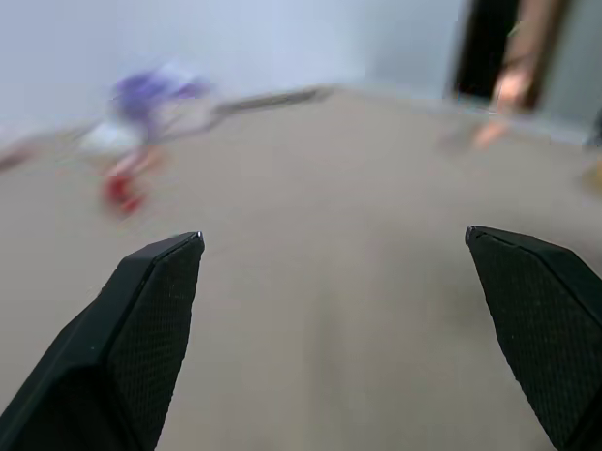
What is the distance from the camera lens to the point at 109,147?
472mm

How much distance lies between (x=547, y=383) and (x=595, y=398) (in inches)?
0.42

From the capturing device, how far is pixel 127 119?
0.530 metres

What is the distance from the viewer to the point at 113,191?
0.423 metres

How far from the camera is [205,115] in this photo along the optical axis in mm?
653

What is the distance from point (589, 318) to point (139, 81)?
2.079 ft

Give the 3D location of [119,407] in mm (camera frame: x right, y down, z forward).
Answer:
(-28, 29, 59)

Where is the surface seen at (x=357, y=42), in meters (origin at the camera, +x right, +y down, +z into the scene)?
(0.132, -0.429, 0.877)

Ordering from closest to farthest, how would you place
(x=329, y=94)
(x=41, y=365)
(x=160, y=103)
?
(x=41, y=365)
(x=160, y=103)
(x=329, y=94)

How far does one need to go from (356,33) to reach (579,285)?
0.923 meters

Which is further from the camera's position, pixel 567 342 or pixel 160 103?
pixel 160 103

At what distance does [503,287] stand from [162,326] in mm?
73

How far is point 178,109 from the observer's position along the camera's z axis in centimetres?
54.4

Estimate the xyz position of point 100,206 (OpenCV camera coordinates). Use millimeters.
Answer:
(-208, -20, 393)

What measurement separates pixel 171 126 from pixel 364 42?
0.559 metres

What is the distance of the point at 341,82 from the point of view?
2.933 feet

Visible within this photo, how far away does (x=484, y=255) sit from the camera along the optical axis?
0.306 feet

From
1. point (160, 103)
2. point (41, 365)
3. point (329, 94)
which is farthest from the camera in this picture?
point (329, 94)

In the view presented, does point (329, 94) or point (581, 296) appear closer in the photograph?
point (581, 296)

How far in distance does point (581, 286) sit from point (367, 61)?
0.952 m

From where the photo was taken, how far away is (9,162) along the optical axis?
19.54 inches

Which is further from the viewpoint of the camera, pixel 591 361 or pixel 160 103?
pixel 160 103

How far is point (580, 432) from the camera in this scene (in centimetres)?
6.2
